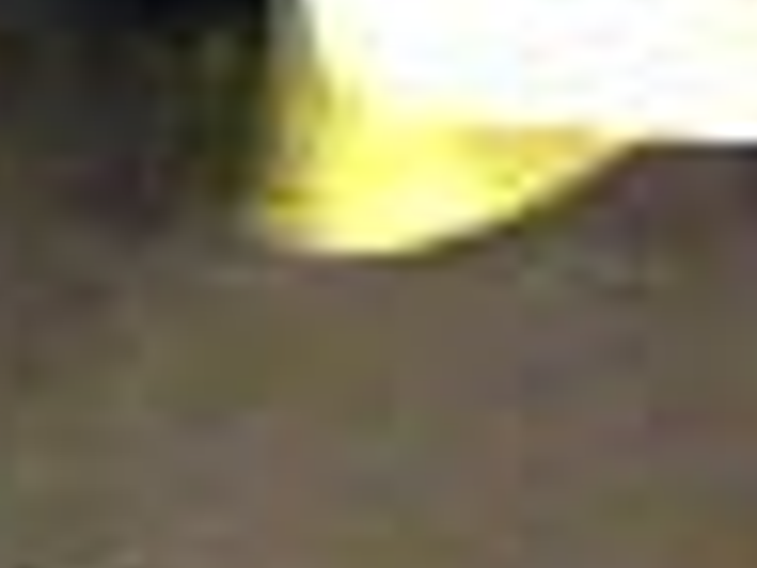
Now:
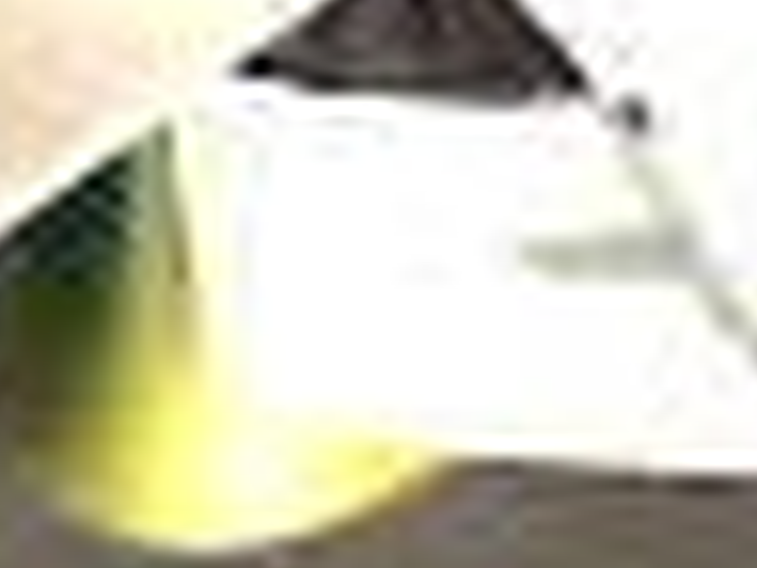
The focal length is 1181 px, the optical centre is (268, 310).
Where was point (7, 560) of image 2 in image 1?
[297, 345]
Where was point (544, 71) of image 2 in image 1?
out of view
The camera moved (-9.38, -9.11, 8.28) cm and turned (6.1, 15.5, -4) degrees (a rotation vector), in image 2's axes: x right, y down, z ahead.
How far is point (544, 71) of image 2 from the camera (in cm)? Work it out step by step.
Same point in image 1: out of view, so can't triangulate
Estimated depth ≈ 44.0 cm
